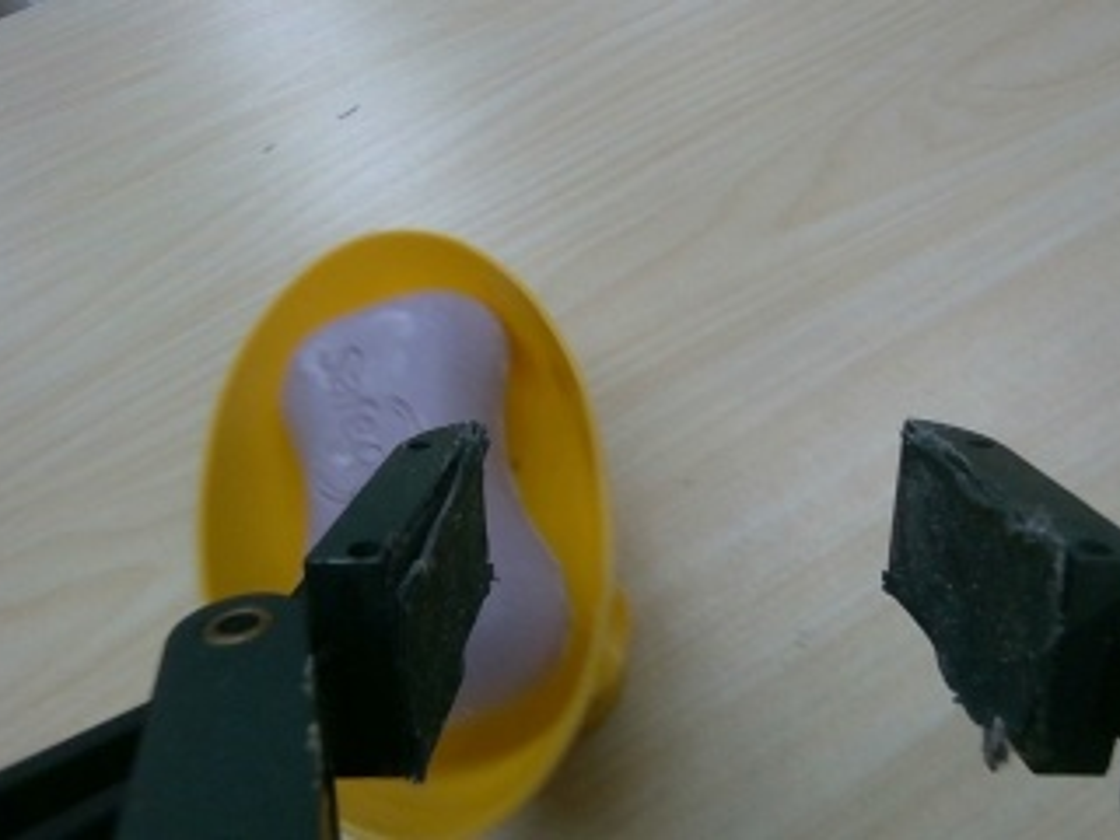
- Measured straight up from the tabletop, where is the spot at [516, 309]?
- It's 4.8 centimeters up.
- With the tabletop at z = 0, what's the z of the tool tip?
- I'd estimate 7.2 centimeters.
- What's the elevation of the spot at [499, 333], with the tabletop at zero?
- Its height is 4.9 centimeters.
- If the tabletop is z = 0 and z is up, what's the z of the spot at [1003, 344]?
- It's 0.0 centimeters up.
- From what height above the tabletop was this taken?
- The camera is at 17.3 centimeters.
